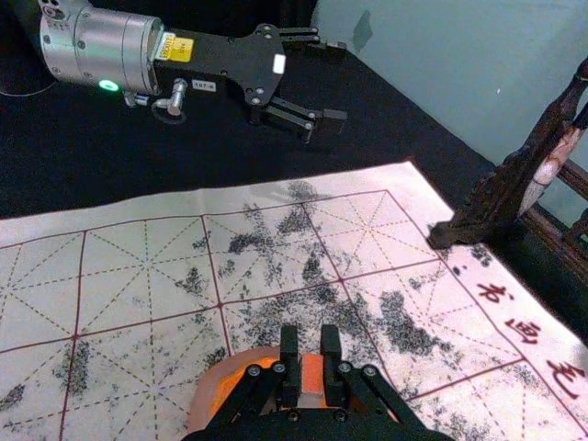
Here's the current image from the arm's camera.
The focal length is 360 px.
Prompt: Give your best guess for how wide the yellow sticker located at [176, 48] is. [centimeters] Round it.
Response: ~2 centimeters

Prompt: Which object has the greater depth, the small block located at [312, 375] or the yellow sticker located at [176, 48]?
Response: the yellow sticker

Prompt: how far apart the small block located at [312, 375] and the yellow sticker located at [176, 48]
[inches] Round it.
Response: ~10 inches

